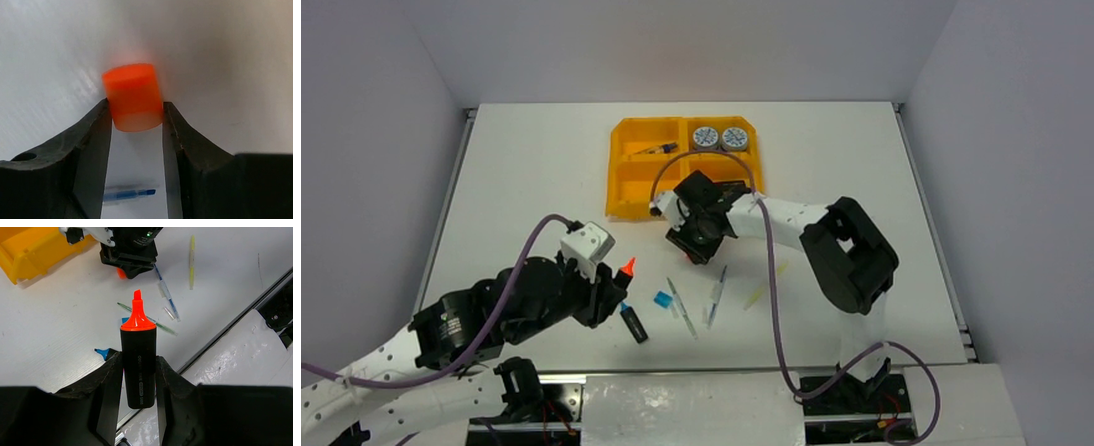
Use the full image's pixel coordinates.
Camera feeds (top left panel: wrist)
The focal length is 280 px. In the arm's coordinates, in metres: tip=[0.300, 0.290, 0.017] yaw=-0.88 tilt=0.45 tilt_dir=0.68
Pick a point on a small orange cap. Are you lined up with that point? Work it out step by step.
Small orange cap: pixel (133, 93)
Where the gripper would land: (136, 107)
Offset right in the picture ≈ -0.002 m
Offset up in the picture ≈ 0.012 m
Picture right, in the arm's axes = (cos(yaw), sin(yaw)) = (cos(-0.88), sin(-0.88)) = (0.637, -0.771)
Picture up, in the arm's axes = (-sin(yaw), cos(yaw)) = (0.771, 0.637)
Move = offset right * picture right + offset up * picture up = -0.002 * (0.637, -0.771) + 0.012 * (0.771, 0.637) = (0.008, 0.009) m
Target = tip + move = (0.300, 0.290) + (0.008, 0.009) = (0.308, 0.299) m
Distance to move = sqrt(0.008^2 + 0.009^2) = 0.012 m
Lined up (within 0.02 m)? 0.012 < 0.02, so yes
